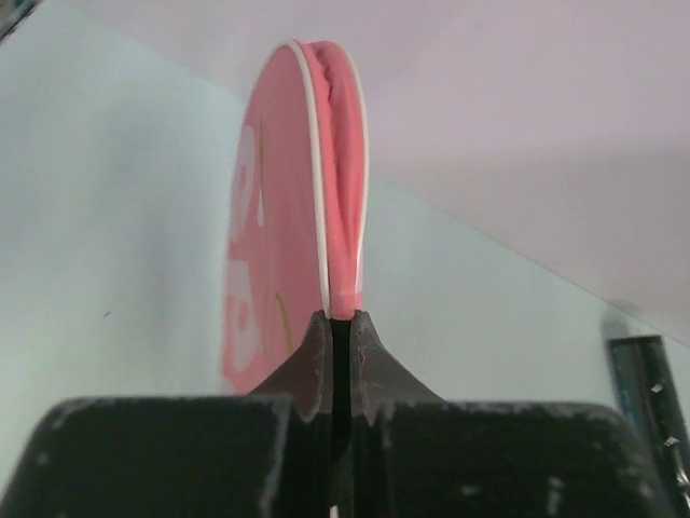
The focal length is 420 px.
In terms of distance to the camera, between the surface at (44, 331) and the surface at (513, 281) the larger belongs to the surface at (513, 281).
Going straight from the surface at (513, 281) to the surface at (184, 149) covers 478 mm.
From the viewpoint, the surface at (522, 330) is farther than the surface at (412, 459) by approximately 572 mm.
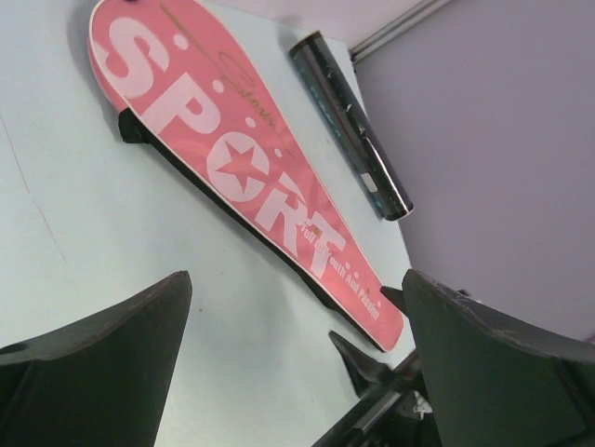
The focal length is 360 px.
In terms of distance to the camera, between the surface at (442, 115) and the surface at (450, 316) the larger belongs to the surface at (442, 115).
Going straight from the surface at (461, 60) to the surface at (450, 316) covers 809 mm.
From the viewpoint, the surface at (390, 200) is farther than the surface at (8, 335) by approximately 425 mm.
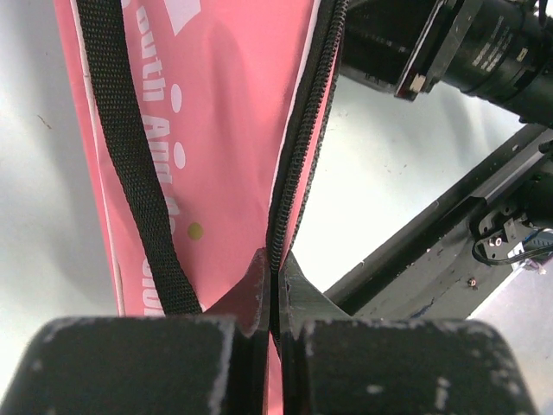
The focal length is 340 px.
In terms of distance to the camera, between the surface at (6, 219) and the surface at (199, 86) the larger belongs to the surface at (6, 219).
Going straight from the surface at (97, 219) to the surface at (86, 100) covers 77 mm.
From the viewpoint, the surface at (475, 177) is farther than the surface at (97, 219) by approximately 155 mm.
